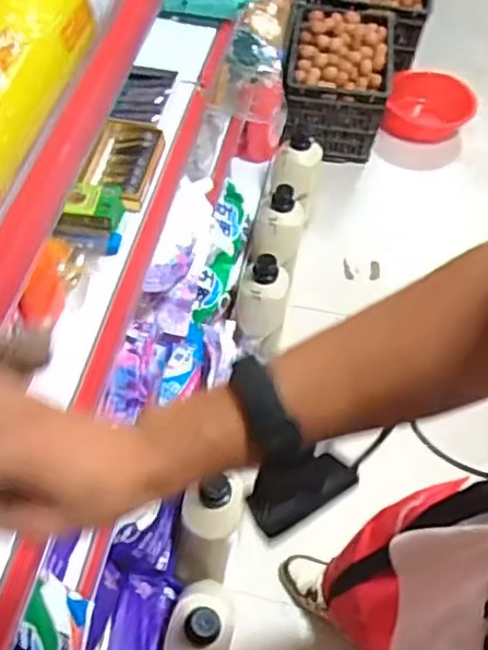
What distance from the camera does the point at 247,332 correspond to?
1.562m

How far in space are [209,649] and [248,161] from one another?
1.416m

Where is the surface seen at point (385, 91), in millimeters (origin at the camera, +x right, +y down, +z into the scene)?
(473, -784, 2330)

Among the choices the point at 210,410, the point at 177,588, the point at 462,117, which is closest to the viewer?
the point at 210,410

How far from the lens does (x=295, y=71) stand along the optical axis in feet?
7.326

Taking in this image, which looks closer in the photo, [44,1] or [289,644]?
[44,1]

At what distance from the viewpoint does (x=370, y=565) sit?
681 millimetres

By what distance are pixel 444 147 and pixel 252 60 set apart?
1282 mm

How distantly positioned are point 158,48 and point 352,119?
46.75 inches

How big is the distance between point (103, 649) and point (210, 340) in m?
0.679

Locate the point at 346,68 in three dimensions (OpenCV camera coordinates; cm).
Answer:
(34.2, -86.4, 233.0)

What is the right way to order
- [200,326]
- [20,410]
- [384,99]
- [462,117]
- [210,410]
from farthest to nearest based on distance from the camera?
[462,117] > [384,99] > [200,326] > [210,410] > [20,410]

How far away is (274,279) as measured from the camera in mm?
1570

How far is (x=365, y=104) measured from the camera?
2.279 meters

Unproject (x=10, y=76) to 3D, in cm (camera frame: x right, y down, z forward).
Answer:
(-14.7, -15.5, 41.9)

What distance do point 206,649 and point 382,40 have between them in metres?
2.077

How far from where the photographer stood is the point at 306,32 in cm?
239.5

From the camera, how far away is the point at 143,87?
3.375ft

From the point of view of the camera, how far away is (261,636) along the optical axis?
1378 mm

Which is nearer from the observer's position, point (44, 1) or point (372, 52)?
point (44, 1)

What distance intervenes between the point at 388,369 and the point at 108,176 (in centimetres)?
64.8

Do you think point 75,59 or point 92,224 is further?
point 92,224

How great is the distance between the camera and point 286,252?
1.688 meters
